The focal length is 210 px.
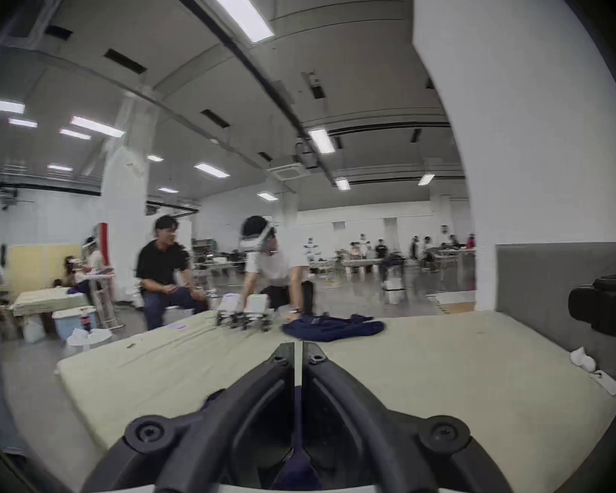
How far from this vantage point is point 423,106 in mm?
4917

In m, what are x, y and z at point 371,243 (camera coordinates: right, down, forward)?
(2.578, -0.143, 8.326)

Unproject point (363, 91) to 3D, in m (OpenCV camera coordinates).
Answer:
(1.563, -4.317, 4.741)

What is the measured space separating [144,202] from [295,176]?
14.161ft

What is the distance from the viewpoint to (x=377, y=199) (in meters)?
8.31

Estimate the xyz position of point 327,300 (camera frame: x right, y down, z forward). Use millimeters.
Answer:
(363, 1002, 3859)

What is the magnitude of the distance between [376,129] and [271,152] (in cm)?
471.9

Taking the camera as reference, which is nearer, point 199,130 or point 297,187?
point 199,130

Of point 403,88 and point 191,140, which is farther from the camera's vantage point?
point 191,140

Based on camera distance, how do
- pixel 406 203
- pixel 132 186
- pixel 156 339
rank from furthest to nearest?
pixel 406 203 → pixel 132 186 → pixel 156 339

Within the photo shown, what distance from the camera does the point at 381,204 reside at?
828.1 centimetres

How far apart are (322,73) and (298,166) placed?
2664 mm

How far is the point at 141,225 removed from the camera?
11.720ft

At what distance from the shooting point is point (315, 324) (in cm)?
95.5

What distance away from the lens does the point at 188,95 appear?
13.606 feet

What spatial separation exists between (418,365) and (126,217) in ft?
16.40

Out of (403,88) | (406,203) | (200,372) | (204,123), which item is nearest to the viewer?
(200,372)

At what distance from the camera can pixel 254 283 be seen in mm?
1455

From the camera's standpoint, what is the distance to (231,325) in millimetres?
1078

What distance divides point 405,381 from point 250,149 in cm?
856.2

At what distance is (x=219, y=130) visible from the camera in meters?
6.08

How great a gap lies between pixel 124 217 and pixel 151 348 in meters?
4.12

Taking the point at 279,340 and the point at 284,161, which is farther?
the point at 284,161
